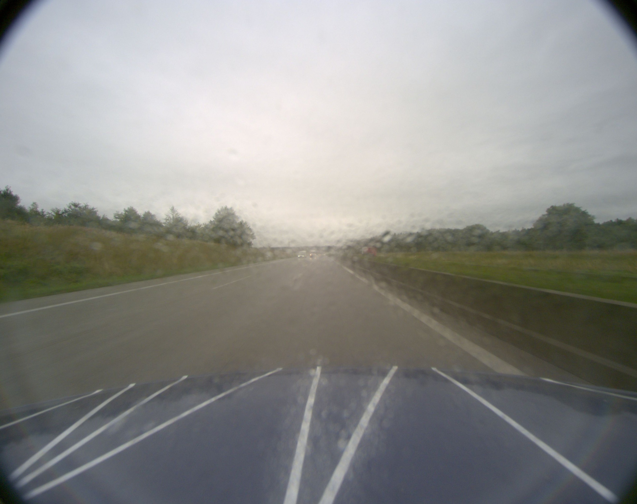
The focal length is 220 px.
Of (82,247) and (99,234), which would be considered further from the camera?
(99,234)

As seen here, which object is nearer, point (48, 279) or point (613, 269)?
point (48, 279)

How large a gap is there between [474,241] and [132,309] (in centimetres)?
6685

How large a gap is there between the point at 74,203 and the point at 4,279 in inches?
1562

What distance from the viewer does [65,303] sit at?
8319 mm

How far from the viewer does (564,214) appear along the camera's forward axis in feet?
113

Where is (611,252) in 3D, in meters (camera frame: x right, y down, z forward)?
(30.73, -0.26, 23.56)

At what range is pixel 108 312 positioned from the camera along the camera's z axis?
6951 millimetres

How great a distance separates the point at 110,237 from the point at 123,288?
16421mm

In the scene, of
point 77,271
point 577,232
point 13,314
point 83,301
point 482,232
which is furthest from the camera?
point 482,232

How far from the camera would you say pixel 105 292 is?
10.7 meters

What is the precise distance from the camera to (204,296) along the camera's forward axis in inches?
351

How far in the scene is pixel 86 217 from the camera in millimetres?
34955

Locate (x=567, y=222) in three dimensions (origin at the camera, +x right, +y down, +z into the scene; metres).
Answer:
(37.58, -4.82, 33.89)

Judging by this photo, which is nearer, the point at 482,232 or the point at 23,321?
the point at 23,321

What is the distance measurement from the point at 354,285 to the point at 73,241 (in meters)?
23.7

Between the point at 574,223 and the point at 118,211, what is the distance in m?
80.9

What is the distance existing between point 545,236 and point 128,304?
5284 centimetres

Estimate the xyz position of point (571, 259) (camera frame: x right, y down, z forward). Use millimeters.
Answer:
(27939, 601, 24851)

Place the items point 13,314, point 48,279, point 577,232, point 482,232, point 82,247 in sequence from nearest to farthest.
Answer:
1. point 13,314
2. point 48,279
3. point 82,247
4. point 577,232
5. point 482,232

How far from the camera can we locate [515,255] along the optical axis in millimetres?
32875

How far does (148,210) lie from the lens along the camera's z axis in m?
50.2

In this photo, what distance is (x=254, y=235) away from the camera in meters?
63.2
